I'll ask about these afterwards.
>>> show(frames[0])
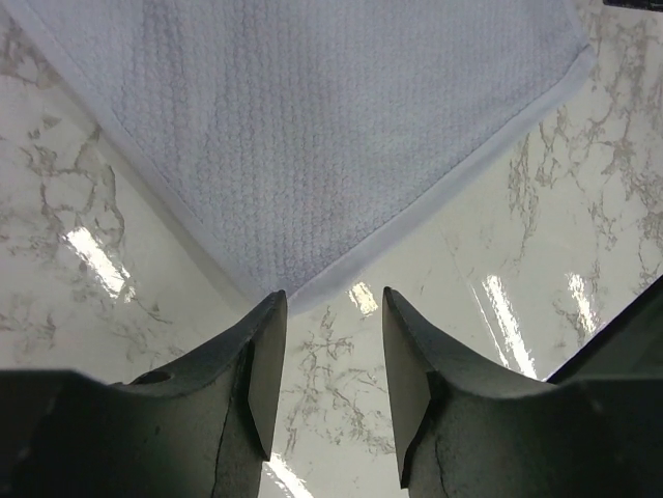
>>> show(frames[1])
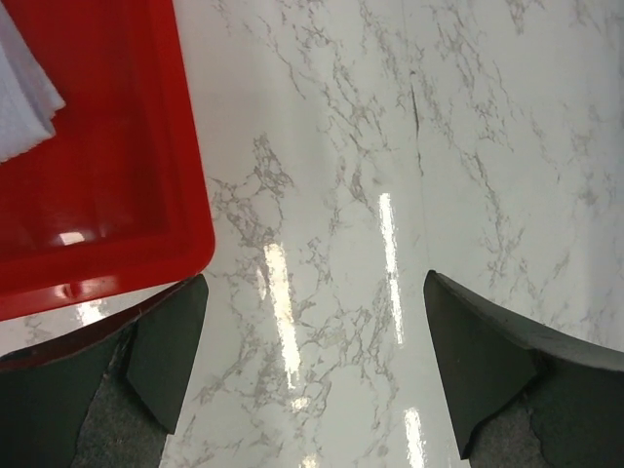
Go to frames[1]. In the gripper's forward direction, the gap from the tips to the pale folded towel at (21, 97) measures 10 centimetres.
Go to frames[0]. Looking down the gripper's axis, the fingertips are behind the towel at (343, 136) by 9 centimetres.
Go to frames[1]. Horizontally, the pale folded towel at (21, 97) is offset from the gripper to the left.
